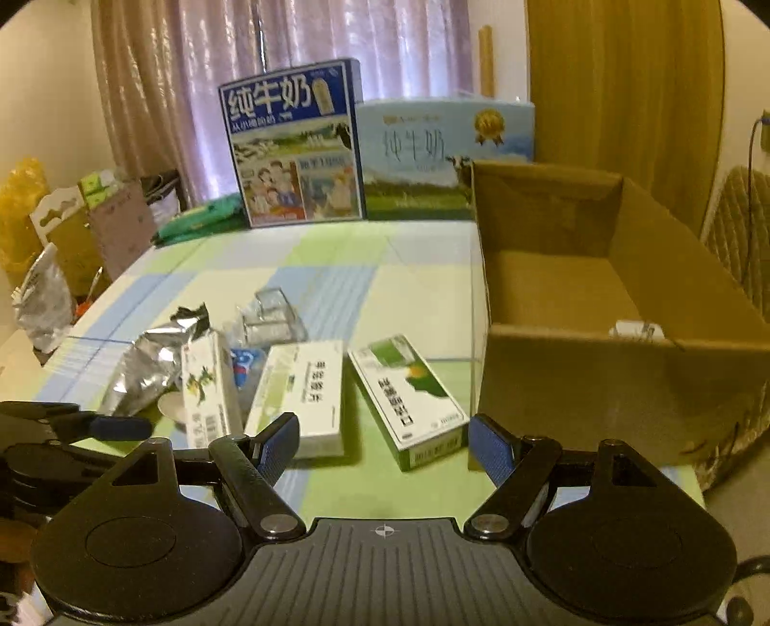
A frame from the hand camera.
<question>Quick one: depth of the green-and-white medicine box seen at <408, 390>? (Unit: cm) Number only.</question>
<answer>26.4</answer>
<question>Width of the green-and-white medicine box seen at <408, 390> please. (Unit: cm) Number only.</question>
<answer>5.4</answer>
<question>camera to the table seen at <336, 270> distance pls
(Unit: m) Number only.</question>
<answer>0.466</answer>
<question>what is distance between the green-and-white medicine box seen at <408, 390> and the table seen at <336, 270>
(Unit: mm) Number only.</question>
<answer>250</answer>
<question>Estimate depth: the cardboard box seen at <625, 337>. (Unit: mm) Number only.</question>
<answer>143</answer>
